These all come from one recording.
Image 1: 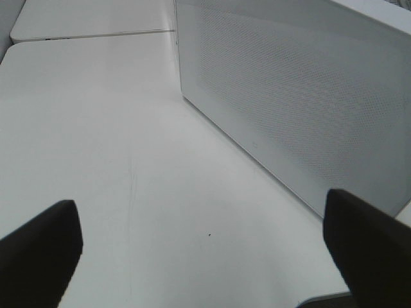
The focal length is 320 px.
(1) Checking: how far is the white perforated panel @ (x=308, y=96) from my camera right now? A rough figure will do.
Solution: 12 inches.
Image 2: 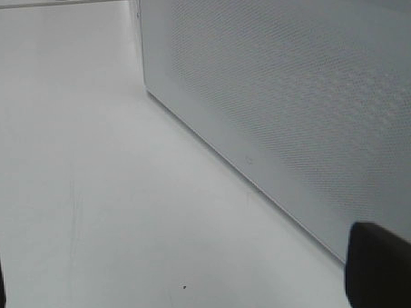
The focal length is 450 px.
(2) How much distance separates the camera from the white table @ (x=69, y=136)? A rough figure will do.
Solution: 19 inches.
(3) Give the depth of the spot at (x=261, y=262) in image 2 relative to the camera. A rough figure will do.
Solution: 16 inches.
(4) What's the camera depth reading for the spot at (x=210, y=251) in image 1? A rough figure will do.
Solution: 14 inches.
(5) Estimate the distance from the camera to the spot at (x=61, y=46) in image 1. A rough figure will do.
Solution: 26 inches.
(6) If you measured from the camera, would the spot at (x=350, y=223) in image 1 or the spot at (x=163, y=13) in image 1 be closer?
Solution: The spot at (x=350, y=223) in image 1.
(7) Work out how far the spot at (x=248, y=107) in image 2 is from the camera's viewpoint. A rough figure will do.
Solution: 16 inches.
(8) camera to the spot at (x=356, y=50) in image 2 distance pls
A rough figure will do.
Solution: 11 inches.
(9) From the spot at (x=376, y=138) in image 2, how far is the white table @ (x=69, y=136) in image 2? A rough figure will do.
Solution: 13 inches.
